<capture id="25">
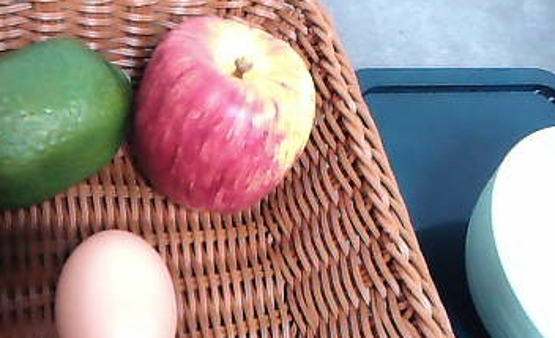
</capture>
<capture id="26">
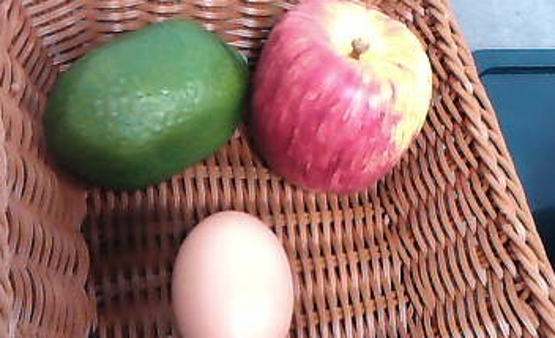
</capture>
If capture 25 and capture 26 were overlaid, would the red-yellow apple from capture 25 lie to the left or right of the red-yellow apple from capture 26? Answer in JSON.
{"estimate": "left"}
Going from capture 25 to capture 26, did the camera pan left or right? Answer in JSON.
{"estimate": "left"}
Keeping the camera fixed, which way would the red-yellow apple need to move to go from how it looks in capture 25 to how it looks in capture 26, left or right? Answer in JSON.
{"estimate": "right"}
